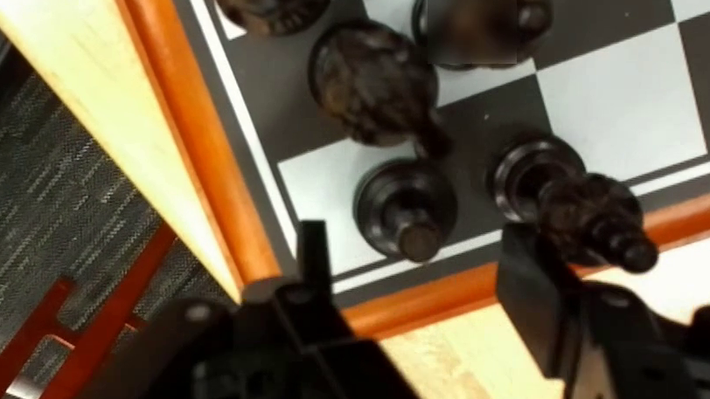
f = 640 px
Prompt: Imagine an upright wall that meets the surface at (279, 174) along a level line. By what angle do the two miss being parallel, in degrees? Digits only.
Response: 88

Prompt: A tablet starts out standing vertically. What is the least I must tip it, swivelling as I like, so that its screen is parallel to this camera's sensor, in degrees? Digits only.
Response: 73

